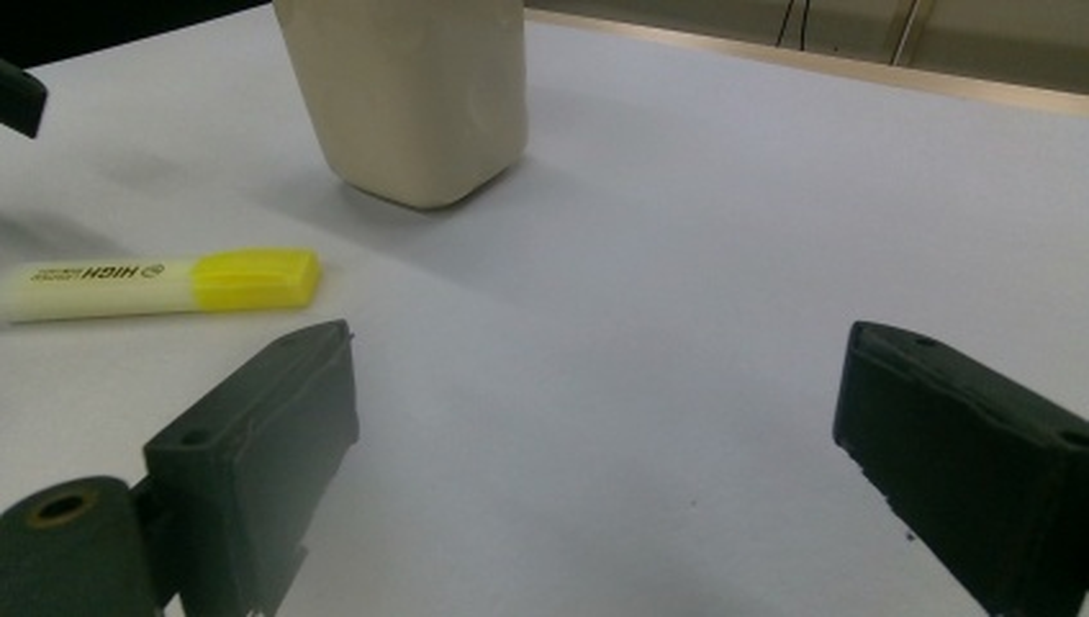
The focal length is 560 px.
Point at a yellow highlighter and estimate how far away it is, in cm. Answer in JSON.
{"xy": [247, 278], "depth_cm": 20.0}
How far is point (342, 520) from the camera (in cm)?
14.4
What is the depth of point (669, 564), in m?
0.132
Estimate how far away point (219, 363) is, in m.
0.188
